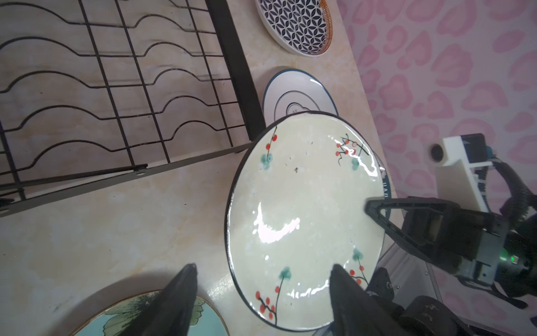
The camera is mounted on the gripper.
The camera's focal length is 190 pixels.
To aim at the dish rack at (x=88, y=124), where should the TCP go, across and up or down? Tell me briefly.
19.8 cm left and 3.3 cm up.
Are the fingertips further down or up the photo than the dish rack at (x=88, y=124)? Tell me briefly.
The fingertips are further down in the photo.
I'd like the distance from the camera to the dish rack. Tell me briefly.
Its depth is about 21.4 cm.
